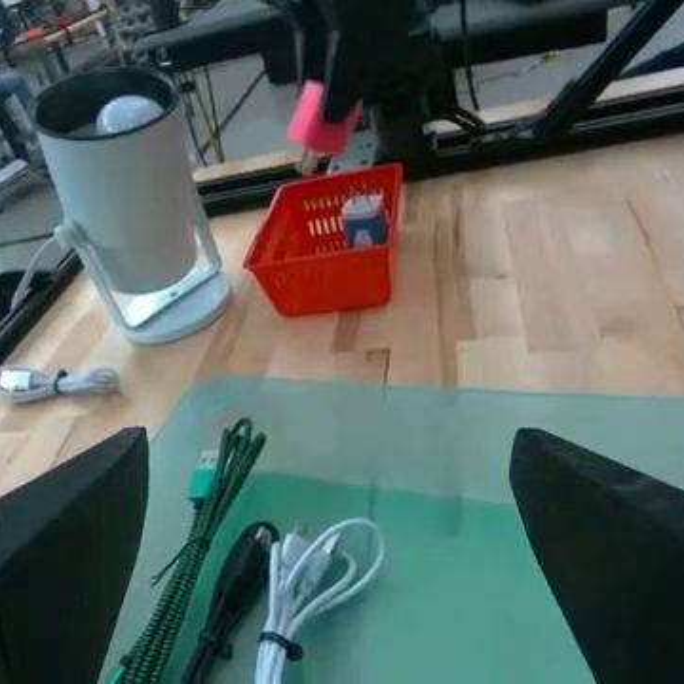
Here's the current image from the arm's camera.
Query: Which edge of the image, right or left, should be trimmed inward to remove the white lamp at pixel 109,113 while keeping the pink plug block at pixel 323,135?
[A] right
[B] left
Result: [B] left
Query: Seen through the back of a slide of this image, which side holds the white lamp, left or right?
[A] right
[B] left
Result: [A] right
